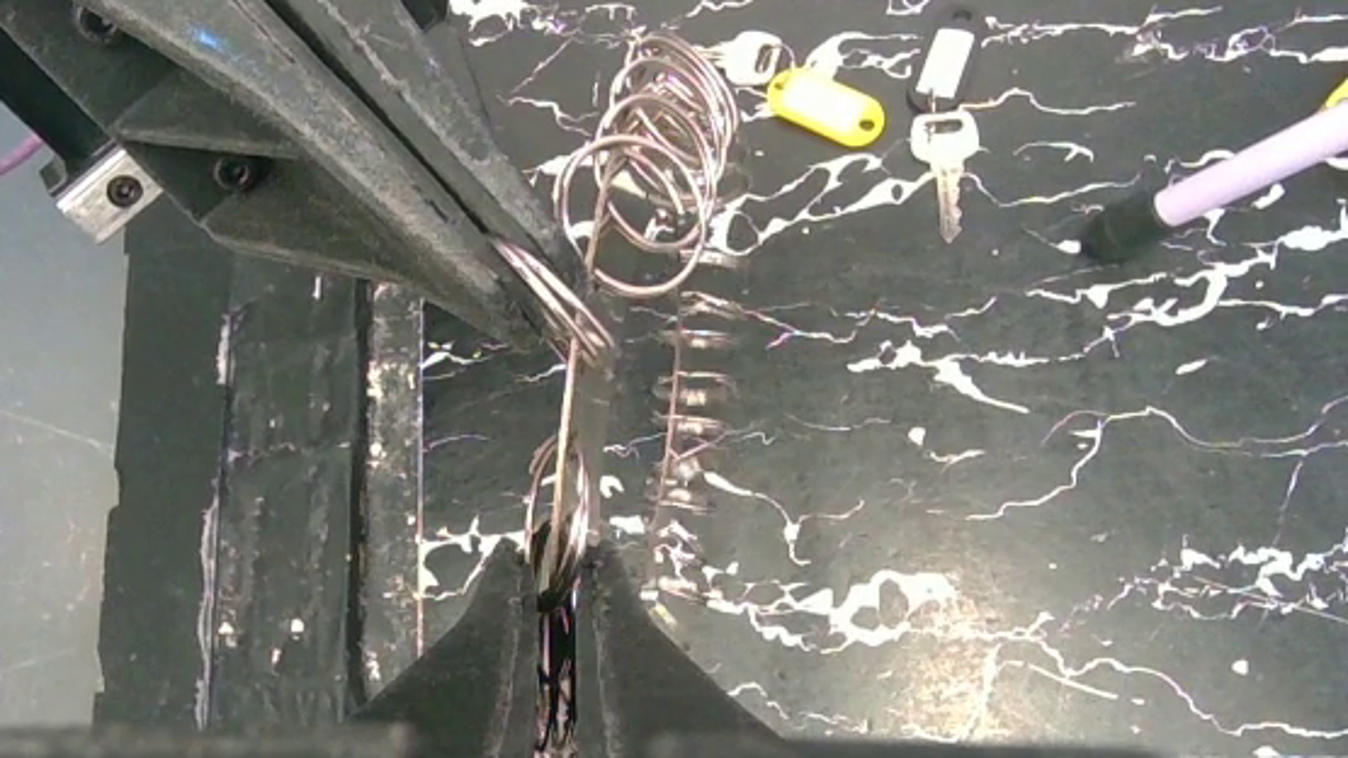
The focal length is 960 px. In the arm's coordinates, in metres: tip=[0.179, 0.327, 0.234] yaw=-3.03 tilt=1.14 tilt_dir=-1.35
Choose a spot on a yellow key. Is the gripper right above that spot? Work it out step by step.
Yellow key: at (805, 98)
Where the gripper would land: (704, 637)
Error right in the picture ≈ 0.049 m
Error up in the picture ≈ 0.213 m
Picture right, in the arm's axes = (cos(yaw), sin(yaw)) = (cos(-3.03), sin(-3.03)) = (-0.994, -0.111)
Picture up, in the arm's axes = (-sin(yaw), cos(yaw)) = (0.111, -0.994)
Move = error right * picture right + error up * picture up = 0.049 * (-0.994, -0.111) + 0.213 * (0.111, -0.994) = (-0.025, -0.217) m
Goal = tip + move = (0.179, 0.327) + (-0.025, -0.217) = (0.154, 0.110) m
Distance to move = sqrt((-0.025)^2 + (-0.217)^2) = 0.218 m
Lined up (within 0.02 m)? 0.218 >= 0.02, so no
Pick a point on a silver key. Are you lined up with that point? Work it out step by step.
Silver key: at (946, 137)
Where the gripper would land: (704, 637)
Error right in the picture ≈ 0.102 m
Error up in the picture ≈ 0.190 m
Picture right, in the arm's axes = (cos(yaw), sin(yaw)) = (cos(-3.03), sin(-3.03)) = (-0.994, -0.111)
Picture up, in the arm's axes = (-sin(yaw), cos(yaw)) = (0.111, -0.994)
Move = error right * picture right + error up * picture up = 0.102 * (-0.994, -0.111) + 0.190 * (0.111, -0.994) = (-0.080, -0.200) m
Goal = tip + move = (0.179, 0.327) + (-0.080, -0.200) = (0.099, 0.127) m
Distance to move = sqrt((-0.080)^2 + (-0.200)^2) = 0.215 m
Lined up (within 0.02 m)? 0.215 >= 0.02, so no
